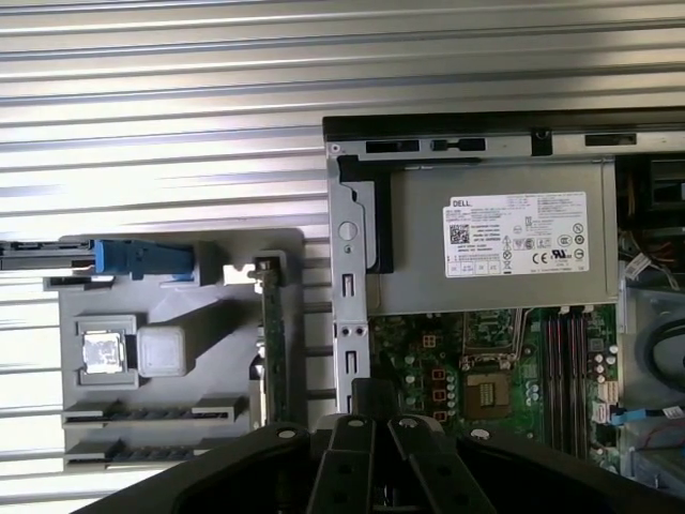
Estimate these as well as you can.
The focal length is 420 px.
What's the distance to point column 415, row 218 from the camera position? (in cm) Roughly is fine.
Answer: 22 centimetres from the camera.
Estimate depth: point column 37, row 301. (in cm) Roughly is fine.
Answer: Roughly 38 centimetres from the viewpoint.
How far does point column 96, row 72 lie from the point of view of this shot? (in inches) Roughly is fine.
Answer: 15 inches.
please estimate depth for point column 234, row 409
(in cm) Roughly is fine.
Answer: It's 36 centimetres away.
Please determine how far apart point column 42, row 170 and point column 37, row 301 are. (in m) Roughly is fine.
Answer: 0.12 metres or so.
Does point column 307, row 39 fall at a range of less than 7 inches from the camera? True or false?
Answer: False
